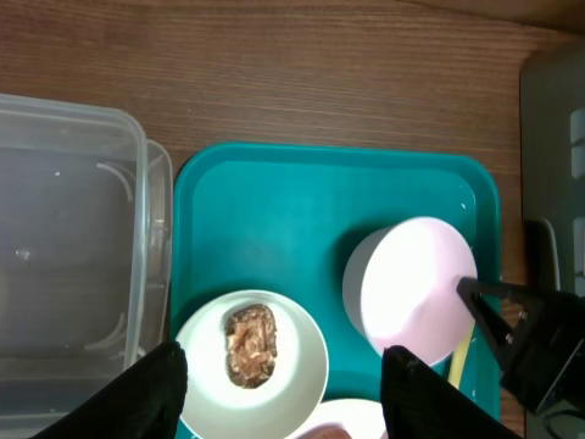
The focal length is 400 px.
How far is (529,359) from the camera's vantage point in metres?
0.27

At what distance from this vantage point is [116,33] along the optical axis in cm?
32.1

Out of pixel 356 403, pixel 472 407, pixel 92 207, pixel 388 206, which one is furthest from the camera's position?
pixel 388 206

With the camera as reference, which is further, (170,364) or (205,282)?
(205,282)

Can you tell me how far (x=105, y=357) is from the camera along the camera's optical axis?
0.31 metres

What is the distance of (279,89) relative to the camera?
352 mm

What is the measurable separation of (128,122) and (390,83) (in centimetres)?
25.0

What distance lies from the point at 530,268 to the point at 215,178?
12.96 inches

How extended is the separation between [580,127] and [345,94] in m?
0.21

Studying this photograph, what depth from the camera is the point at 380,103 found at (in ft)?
1.22

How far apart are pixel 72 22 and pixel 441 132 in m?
0.34

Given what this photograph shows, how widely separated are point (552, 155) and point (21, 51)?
47.0cm

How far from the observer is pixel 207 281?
331mm

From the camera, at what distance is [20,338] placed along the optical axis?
298 mm

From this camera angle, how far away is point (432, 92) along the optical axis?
0.39m

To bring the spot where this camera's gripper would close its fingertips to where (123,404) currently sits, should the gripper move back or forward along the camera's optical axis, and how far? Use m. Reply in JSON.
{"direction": "back", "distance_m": 0.033}

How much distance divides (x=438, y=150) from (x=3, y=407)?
1.403ft

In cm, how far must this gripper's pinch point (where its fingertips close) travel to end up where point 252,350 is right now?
23.4

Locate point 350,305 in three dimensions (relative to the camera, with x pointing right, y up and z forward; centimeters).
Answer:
(4.7, -7.0, 32.4)

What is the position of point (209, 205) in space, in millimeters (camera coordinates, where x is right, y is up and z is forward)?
(-70, 12, 332)

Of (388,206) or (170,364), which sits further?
(388,206)

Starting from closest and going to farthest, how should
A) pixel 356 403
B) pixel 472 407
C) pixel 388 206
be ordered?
pixel 472 407, pixel 356 403, pixel 388 206

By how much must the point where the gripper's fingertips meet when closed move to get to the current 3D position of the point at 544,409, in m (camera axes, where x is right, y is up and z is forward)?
(0.163, -0.087, 0.157)

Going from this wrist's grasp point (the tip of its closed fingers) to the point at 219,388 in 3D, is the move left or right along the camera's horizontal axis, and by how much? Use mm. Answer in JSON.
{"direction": "left", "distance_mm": 55}

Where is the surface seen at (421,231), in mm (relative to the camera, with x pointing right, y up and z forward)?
(105, -9, 325)

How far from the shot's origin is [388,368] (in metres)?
0.09
